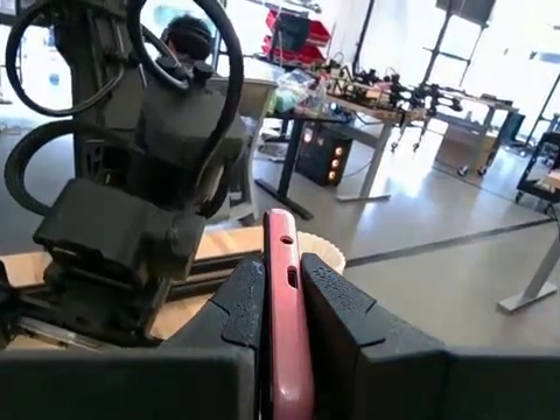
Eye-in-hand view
Measured from the camera, the point at (114, 145) is 0.247 m away.
Measured from the camera, the phone near (281, 315) is 0.081 m away.
Measured from the camera, the point at (146, 154) is 0.215 m away.
Measured from the camera, the point at (144, 294) is 0.208 m away.
Measured from the camera, the point at (267, 97) is 1.249 m away.
Measured from the camera, the point at (97, 291) is 0.202 m away.
Relative to the camera, the point at (56, 242) sits at a depth of 0.169 m.
From the viewpoint of this photo, the point at (110, 280) is 0.197 m away.
